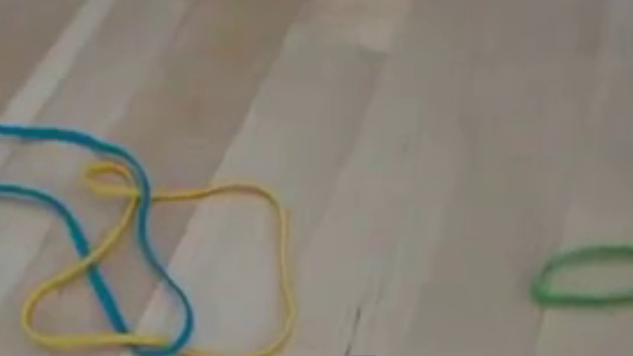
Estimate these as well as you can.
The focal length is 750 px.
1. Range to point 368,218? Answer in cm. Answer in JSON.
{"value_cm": 30.2}
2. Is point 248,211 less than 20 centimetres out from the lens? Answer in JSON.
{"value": false}
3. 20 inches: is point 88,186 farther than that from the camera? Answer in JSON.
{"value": false}
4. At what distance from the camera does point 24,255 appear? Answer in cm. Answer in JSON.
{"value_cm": 27.4}
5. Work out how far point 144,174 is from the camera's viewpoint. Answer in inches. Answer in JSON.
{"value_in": 11.9}
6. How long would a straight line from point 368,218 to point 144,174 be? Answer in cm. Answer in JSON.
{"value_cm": 9.2}
